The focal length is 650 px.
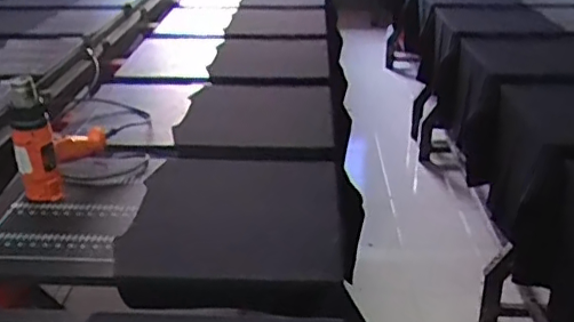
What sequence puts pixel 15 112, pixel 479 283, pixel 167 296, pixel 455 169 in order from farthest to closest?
pixel 455 169 > pixel 479 283 > pixel 15 112 > pixel 167 296

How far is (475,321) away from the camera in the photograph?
1.90 m

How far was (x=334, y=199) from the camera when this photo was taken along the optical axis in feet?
3.61

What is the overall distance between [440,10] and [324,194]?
4.662 ft

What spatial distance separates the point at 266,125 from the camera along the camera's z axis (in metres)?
1.31

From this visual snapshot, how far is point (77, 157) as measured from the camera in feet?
3.85

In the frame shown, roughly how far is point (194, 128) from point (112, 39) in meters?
0.68

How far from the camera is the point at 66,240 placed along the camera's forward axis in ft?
3.29

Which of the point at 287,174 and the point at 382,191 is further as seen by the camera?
the point at 382,191

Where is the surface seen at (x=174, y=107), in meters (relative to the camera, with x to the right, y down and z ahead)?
(-0.254, -0.120, 1.467)

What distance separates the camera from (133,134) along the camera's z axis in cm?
140.8

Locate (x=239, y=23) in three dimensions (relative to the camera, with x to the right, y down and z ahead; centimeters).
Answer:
(-16.7, -48.5, 230.6)

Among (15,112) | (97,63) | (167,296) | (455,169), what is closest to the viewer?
(167,296)

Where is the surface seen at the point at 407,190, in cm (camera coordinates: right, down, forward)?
(52.3, 12.7, 284.0)

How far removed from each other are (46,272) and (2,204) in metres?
0.22

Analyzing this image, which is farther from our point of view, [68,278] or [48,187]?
[48,187]

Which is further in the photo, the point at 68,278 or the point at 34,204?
the point at 34,204

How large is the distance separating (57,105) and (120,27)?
1.961 ft

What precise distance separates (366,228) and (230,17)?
3.428 ft

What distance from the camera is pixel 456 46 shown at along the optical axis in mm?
2039

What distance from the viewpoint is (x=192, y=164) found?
3.931 feet

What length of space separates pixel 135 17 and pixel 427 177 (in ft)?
4.71

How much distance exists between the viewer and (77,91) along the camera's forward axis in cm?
161.2
